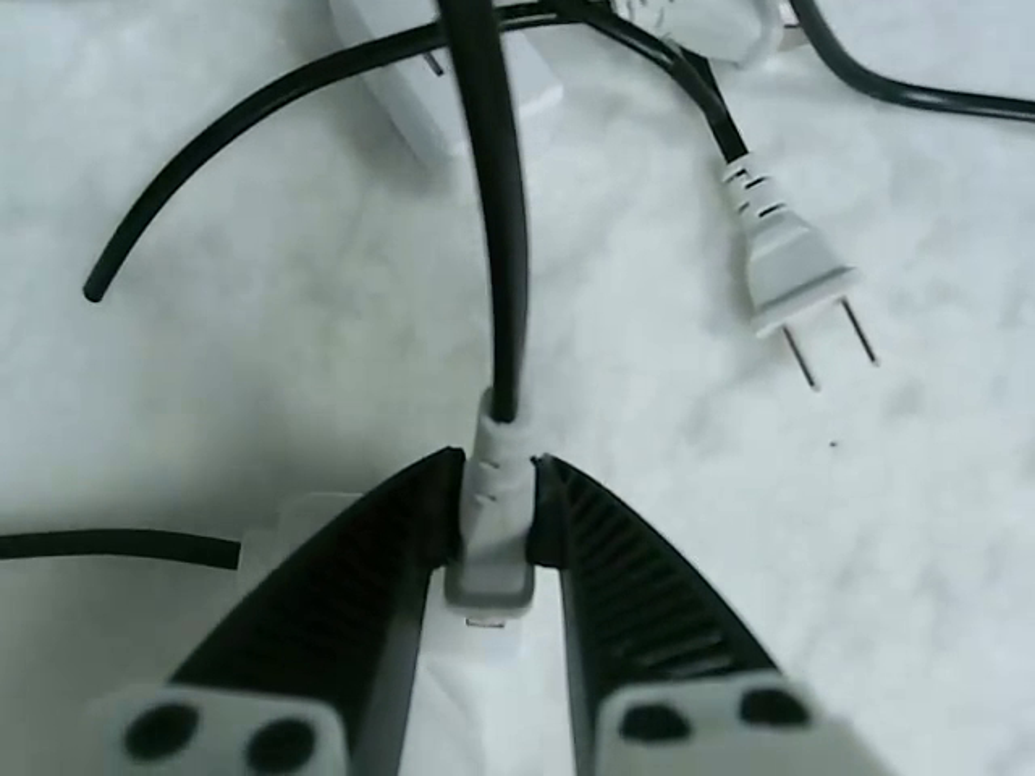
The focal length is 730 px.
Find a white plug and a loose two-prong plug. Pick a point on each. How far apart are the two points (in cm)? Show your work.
White plug: at (492, 524), depth ≈ 12.3 cm
Loose two-prong plug: at (791, 267), depth ≈ 13.9 cm
Gap across the image ≈ 7.2 cm
Depth gap = 13.9 − 12.3 = 1.6 cm
Total distance = √(gap across the image² + depth gap²) = √(7.2² + 1.6²) = 7.4 cm
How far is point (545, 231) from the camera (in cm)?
14.6
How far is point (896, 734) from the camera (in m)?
0.142
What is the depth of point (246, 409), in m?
0.141
